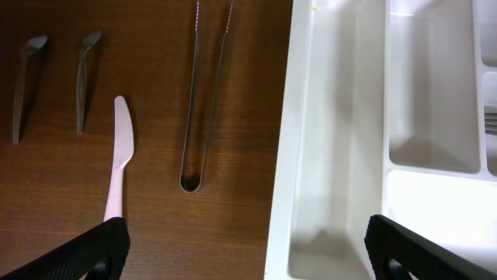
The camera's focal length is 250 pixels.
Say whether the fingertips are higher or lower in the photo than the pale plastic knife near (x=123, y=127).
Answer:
lower
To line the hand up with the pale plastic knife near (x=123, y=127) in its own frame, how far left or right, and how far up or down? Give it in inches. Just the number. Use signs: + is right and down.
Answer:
-5.5, 1.4
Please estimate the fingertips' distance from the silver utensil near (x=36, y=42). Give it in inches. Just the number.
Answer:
14.3
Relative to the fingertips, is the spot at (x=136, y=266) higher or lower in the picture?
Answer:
lower
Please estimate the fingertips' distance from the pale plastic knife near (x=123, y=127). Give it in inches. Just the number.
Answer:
9.3
